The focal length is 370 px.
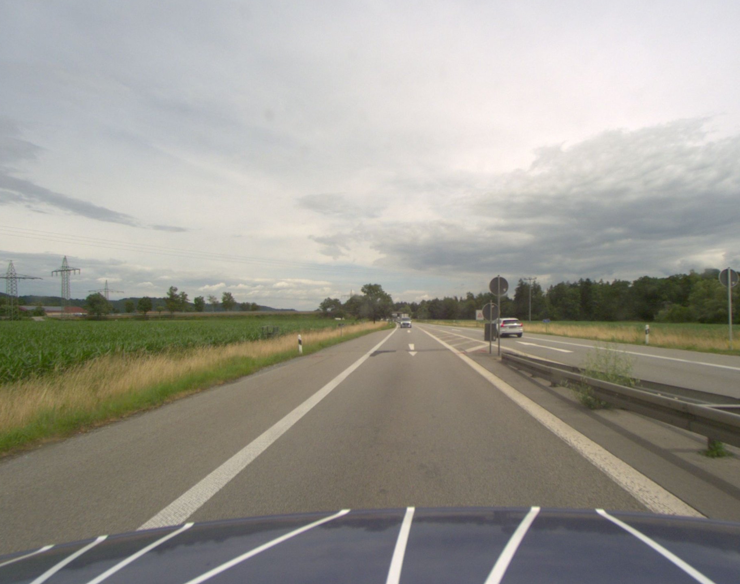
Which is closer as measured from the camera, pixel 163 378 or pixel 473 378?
pixel 473 378

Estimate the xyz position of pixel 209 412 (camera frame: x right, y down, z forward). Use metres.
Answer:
(-3.02, 2.33, 7.30)

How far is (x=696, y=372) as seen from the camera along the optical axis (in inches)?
355

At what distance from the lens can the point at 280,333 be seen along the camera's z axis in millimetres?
38061

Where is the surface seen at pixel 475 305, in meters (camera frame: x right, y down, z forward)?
(17.45, 2.19, 58.45)

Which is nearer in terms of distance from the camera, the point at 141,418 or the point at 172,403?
the point at 141,418

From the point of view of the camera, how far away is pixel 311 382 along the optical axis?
33.8 feet

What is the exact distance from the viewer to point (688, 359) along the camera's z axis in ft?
38.8

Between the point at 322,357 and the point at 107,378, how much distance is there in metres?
8.08

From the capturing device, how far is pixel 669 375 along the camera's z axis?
8.70 metres

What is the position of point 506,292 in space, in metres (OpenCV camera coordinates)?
(5.39, 0.01, 13.92)

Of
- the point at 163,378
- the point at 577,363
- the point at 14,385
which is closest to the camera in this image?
the point at 577,363

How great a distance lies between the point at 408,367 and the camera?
40.6ft

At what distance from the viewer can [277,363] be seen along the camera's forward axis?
47.1ft

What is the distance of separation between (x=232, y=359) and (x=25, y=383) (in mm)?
6764

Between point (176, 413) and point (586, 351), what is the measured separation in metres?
15.4

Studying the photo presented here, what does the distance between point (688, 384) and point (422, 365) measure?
24.5ft

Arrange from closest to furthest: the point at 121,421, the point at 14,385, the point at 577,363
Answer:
the point at 121,421, the point at 577,363, the point at 14,385

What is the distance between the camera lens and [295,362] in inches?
615

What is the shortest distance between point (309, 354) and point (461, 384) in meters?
10.7

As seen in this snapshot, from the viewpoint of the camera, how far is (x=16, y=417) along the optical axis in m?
8.41

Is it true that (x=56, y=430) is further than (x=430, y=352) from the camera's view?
No

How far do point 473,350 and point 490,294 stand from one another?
14.2ft
